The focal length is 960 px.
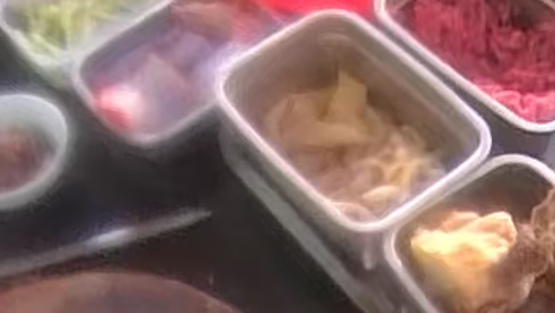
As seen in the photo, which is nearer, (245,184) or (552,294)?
(552,294)

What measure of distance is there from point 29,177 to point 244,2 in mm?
246

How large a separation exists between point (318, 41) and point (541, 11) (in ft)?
0.65

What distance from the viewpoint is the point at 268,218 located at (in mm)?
811

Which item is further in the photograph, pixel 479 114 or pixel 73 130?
pixel 73 130

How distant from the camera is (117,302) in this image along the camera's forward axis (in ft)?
2.37

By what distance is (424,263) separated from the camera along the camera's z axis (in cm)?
66.3

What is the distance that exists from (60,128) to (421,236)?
13.70 inches

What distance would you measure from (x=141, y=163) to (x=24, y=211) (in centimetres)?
10.4

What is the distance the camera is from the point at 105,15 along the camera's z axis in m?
0.93

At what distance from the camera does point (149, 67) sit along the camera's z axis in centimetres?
87.8

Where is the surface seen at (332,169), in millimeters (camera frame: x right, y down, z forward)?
(48, 12, 829)

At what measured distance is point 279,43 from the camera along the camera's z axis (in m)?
0.85

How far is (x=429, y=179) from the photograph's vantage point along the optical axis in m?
0.75

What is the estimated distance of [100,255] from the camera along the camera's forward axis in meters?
0.81

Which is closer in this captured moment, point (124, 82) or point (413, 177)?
point (413, 177)

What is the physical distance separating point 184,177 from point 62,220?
109mm

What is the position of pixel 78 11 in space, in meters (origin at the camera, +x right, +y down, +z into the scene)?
(-0.188, -0.138, 0.942)

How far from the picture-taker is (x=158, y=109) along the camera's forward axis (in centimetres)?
83.2

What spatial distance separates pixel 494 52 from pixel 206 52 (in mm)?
256

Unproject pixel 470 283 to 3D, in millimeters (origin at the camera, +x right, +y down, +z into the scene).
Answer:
(130, 86, 643)
